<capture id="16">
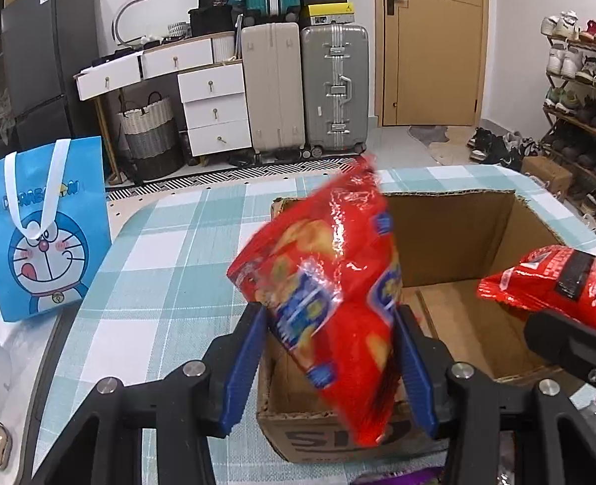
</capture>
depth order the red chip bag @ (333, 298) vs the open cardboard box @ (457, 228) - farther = open cardboard box
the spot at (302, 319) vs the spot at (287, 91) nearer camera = spot at (302, 319)
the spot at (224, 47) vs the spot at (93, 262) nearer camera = spot at (93, 262)
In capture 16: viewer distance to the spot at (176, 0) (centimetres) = 166.0
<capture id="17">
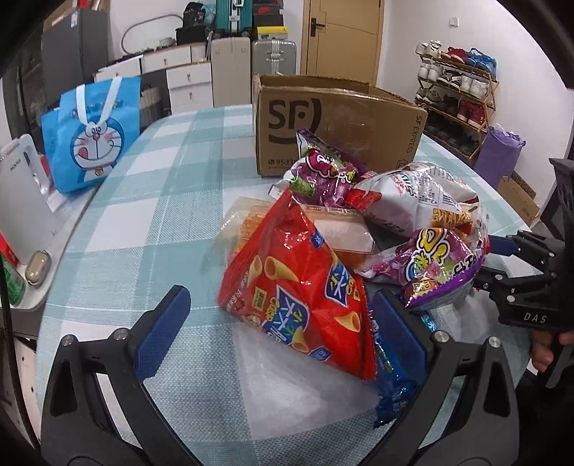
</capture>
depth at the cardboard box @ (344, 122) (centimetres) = 25.6
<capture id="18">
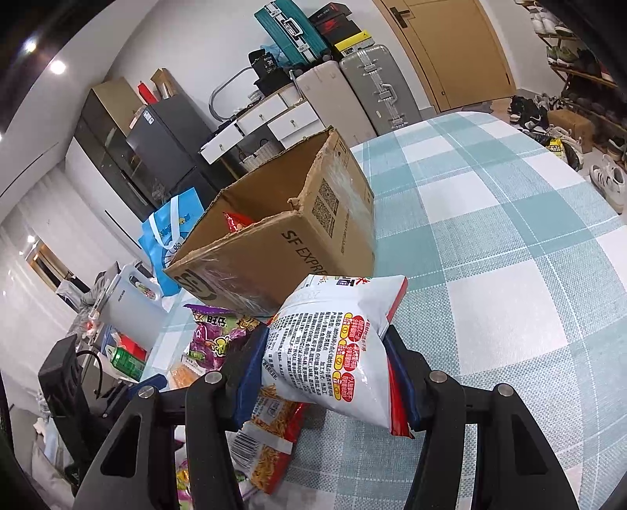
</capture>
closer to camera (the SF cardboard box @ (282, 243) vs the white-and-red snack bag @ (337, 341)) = white-and-red snack bag
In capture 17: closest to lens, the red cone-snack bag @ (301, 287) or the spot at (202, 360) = red cone-snack bag @ (301, 287)
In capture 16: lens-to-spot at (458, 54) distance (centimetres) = 232.5
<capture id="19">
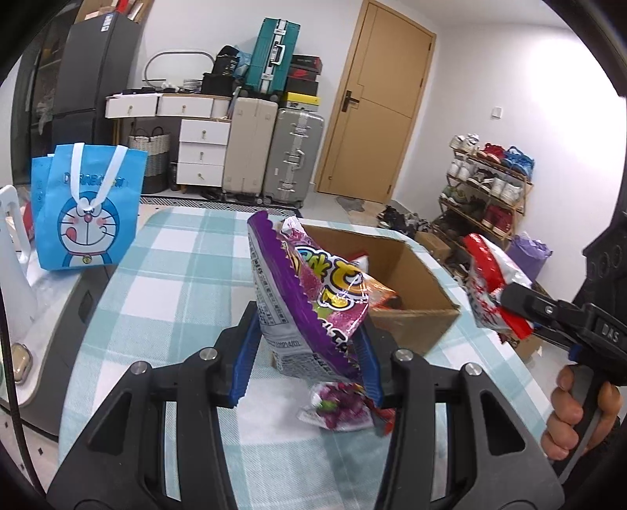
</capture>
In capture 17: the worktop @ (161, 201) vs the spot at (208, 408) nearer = spot at (208, 408)
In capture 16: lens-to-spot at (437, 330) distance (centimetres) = 28.8
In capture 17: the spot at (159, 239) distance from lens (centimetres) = 22.0
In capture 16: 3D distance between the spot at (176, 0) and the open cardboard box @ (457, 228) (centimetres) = 254.4
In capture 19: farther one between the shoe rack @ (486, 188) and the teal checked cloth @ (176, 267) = shoe rack
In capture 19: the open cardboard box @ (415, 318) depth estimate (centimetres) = 26.7
